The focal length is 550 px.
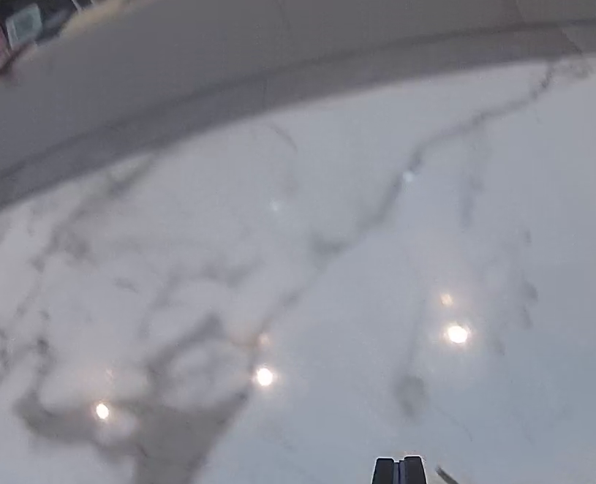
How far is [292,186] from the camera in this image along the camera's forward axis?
0.370 metres

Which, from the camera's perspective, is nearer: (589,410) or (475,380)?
(589,410)

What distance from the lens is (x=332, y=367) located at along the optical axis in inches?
10.31

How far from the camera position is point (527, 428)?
0.211 meters

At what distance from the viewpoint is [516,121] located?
0.363m

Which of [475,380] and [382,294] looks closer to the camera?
[475,380]

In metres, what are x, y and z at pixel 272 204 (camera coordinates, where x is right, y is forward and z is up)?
(-0.017, 0.363, 0.025)

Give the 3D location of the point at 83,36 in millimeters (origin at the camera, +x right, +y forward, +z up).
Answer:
(-601, 1345, 576)

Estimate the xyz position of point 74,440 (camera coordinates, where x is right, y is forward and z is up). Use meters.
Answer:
(-0.130, 0.277, -0.104)

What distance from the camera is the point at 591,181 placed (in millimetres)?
304

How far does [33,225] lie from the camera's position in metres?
0.450

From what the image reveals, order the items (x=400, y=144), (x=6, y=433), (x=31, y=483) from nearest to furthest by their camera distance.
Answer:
1. (x=31, y=483)
2. (x=6, y=433)
3. (x=400, y=144)

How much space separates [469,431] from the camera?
218 millimetres

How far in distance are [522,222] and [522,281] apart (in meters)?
0.045

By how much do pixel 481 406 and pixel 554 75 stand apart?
0.986 feet

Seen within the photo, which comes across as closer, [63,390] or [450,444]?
[450,444]

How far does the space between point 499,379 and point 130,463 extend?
189 mm

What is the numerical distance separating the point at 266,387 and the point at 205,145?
0.797 feet

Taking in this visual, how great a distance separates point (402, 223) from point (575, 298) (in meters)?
0.111

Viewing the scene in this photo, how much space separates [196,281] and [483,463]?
0.201 m

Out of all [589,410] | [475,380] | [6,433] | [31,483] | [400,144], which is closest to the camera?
[589,410]

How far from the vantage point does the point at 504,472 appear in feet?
0.656

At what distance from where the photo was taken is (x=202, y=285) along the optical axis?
0.328 metres
